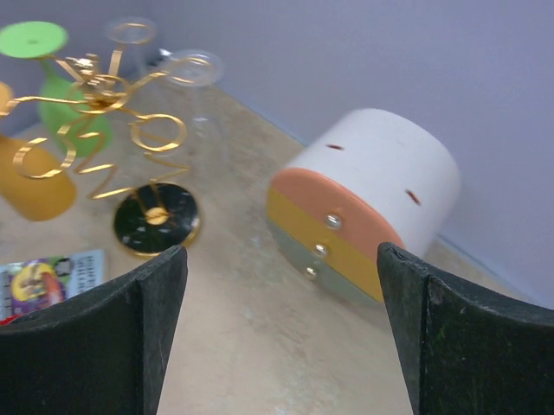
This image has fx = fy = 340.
Give me the direct distance from the spot at pixel (250, 213) to the spot at pixel (277, 233).
Options: 5 inches | 2 inches
5 inches
is the spot at pixel (405, 160) closer than 40 inches to the camera
Options: Yes | No
Yes
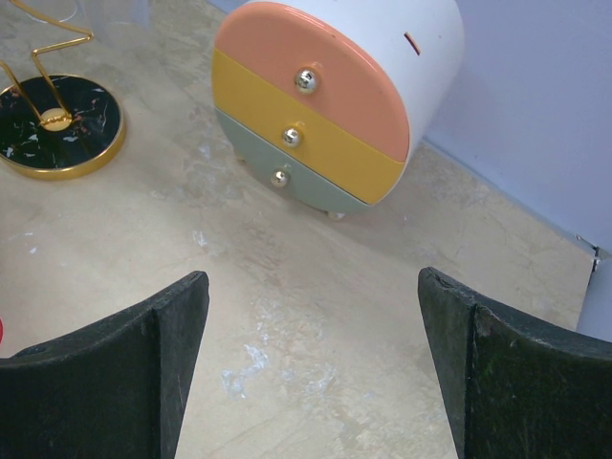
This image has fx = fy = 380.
Give me the direct distance from the spot at pixel (72, 425) to the spot at pixel (350, 250).
Options: 12 inches | 25 inches | 18 inches
18 inches
is the spot at pixel (45, 287) closer than 24 inches to the camera
Options: No | Yes
Yes
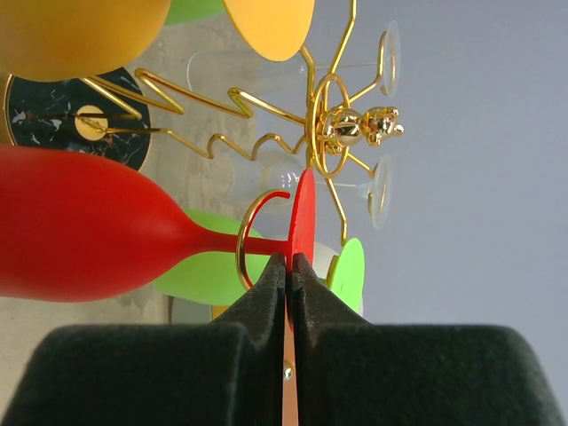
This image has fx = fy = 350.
Give me the direct distance from the spot at pixel (489, 68) to the spot at pixel (224, 115).
Options: 16 inches | 6 inches | 10 inches | 25 inches
16 inches
is the spot at pixel (315, 319) closer than 6 inches to the camera
Options: Yes | No
Yes
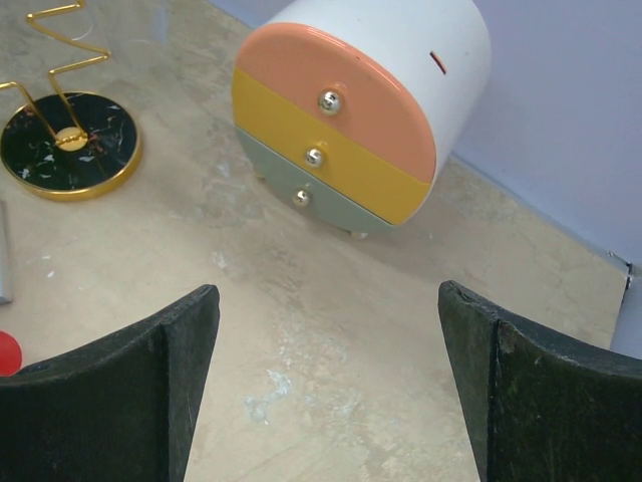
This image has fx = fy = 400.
Give me the direct distance from the spot at pixel (424, 183) to the spot at pixel (566, 432).
Options: 12 inches | 8 inches
12 inches
is the spot at pixel (450, 303) closer than 7 inches to the camera
Options: Yes | No
Yes
